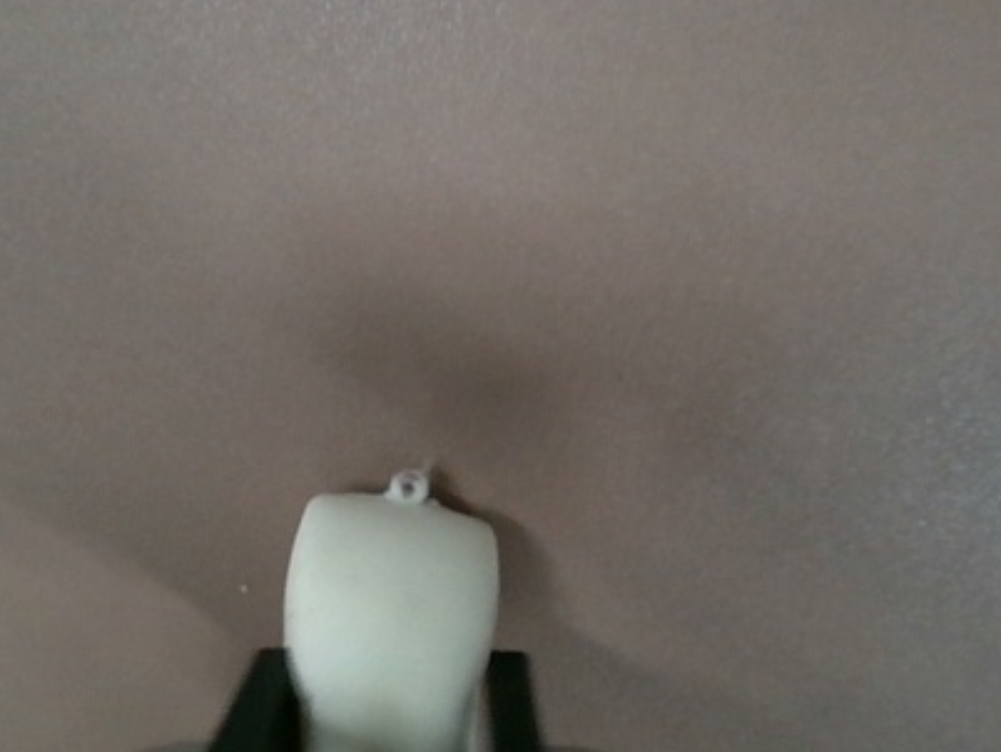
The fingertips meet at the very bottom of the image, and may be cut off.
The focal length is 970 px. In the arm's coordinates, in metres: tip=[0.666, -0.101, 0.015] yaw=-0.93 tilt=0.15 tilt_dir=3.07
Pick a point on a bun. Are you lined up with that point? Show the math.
Bun: at (389, 688)
Where the gripper would land: (387, 744)
Gap right in the picture: about 0.002 m
Gap up in the picture: about 0.018 m
Picture right, in the arm's axes = (cos(yaw), sin(yaw)) = (cos(-0.93), sin(-0.93)) = (0.598, -0.802)
Picture up, in the arm's axes = (-sin(yaw), cos(yaw)) = (0.802, 0.598)
Move = gap right * picture right + gap up * picture up = 0.002 * (0.598, -0.802) + 0.018 * (0.802, 0.598) = (0.016, 0.009) m
New position = tip + move = (0.666, -0.101) + (0.016, 0.009) = (0.682, -0.092) m
Distance to move = sqrt(0.016^2 + 0.009^2) = 0.018 m
Lined up (within 0.02 m)? 0.018 < 0.02, so yes
